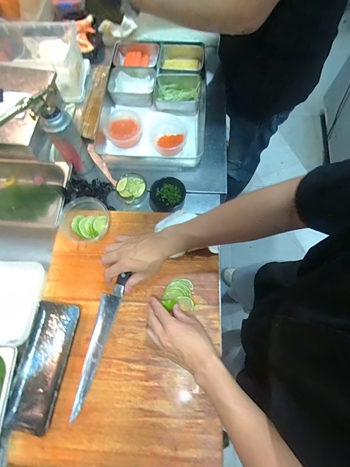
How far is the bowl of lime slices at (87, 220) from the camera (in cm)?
55.1
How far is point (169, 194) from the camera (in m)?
0.607
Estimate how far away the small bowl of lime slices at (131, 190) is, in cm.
64.6
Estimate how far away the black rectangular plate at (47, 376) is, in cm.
46.8
